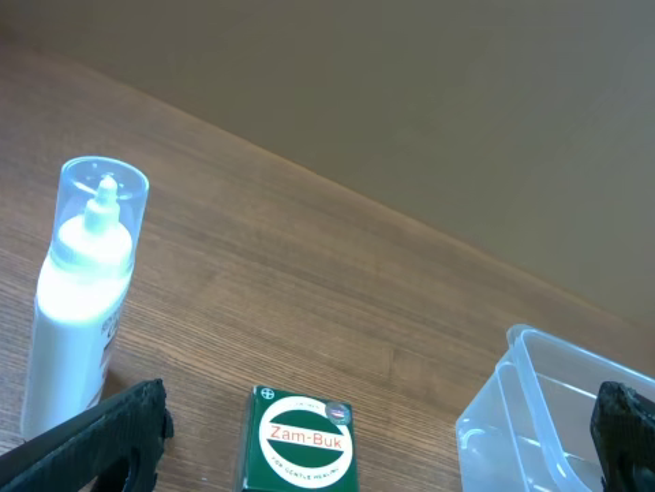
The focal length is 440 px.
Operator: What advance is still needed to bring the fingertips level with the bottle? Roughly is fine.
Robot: about 0.07 meters
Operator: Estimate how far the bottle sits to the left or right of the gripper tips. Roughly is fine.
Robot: 0.11 meters to the left
